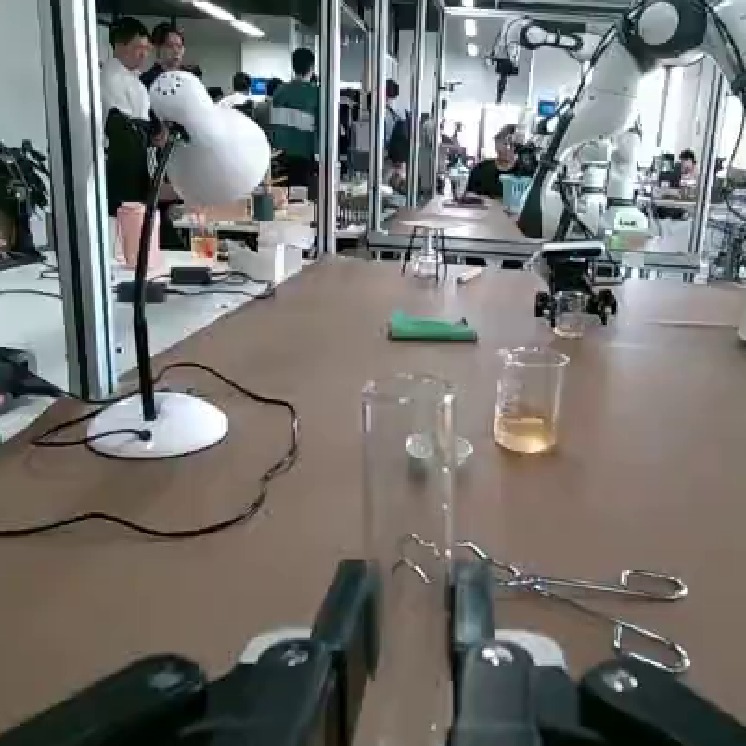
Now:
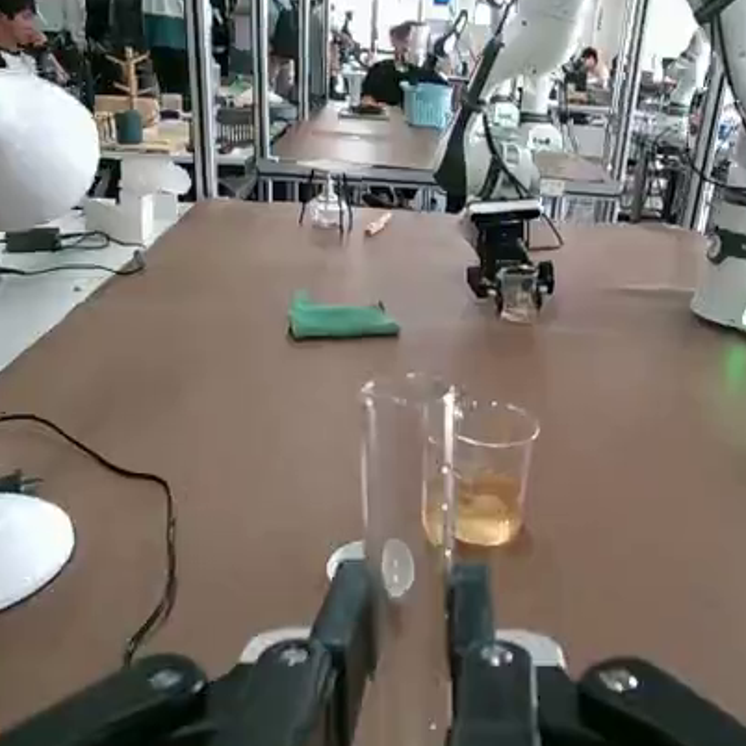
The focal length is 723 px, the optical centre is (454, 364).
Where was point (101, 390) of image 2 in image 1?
[245, 358]
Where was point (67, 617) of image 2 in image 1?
[225, 461]
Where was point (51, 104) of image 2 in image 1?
[246, 124]
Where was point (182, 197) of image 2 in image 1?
[306, 253]
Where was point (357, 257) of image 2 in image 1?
[449, 296]
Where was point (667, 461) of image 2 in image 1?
[688, 421]
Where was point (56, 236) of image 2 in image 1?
[208, 273]
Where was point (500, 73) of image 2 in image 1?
[572, 139]
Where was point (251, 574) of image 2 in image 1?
[351, 453]
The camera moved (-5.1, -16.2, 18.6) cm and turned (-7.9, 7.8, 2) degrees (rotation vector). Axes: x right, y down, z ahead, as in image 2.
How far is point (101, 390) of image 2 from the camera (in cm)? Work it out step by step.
In image 1: (245, 358)
Lens distortion: small
Corrected for the turn = (245, 358) rotated by (7.9, -7.8, -2) degrees = (128, 264)
Shift in y = 264 - 390 = -126 px
Pixels from centre = 264 - 364 = -100 px
Depth = (focal length * move down - pixels from centre * move ahead) / shift = (723 * (-16.2) - (-100) * 18.6) / (-126) = (-11712.6 - (-1860)) / (-126) = -9852.6 / (-126) = 78.2 cm
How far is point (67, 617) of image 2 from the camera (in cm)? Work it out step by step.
In image 1: (225, 461)
Lens distortion: small
Corrected for the turn = (225, 461) rotated by (7.9, -7.8, -2) degrees = (116, 373)
Shift in y = 373 - 617 = -244 px
Pixels from centre = 373 - 364 = 9 px
Depth = (focal length * move down - pixels from centre * move ahead) / shift = (723 * (-16.2) - 9 * 18.6) / (-244) = (-11712.6 - 167.4) / (-244) = -11880 / (-244) = 48.7 cm
